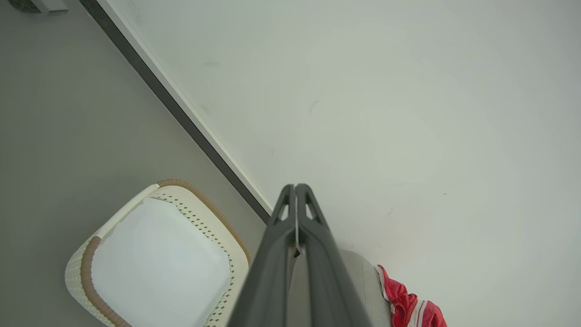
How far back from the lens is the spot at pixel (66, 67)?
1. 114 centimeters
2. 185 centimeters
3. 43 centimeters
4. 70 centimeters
3
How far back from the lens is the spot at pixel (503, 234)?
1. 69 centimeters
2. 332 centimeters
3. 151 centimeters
1
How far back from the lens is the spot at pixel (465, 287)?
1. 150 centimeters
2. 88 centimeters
2
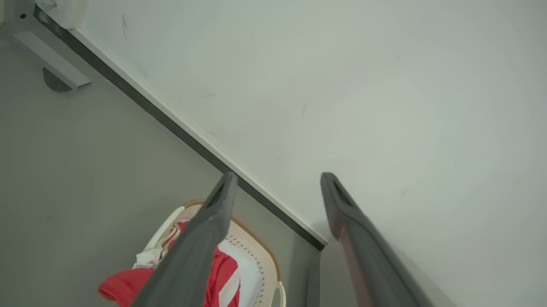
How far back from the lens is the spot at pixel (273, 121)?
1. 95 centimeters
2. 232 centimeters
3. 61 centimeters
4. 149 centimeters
3
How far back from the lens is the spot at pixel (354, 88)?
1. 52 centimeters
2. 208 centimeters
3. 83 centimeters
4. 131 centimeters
1
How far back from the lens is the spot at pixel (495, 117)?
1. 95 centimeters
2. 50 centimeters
2
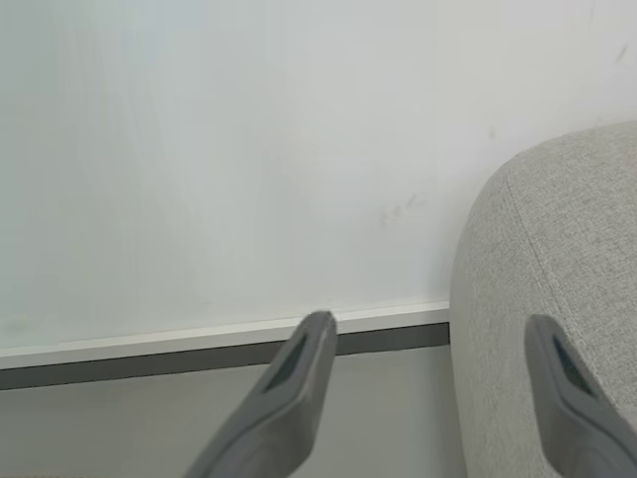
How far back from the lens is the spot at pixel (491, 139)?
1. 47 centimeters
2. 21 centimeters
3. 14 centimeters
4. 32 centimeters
1
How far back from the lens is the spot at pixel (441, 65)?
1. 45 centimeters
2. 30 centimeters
1
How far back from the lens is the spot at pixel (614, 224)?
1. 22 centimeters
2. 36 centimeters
1
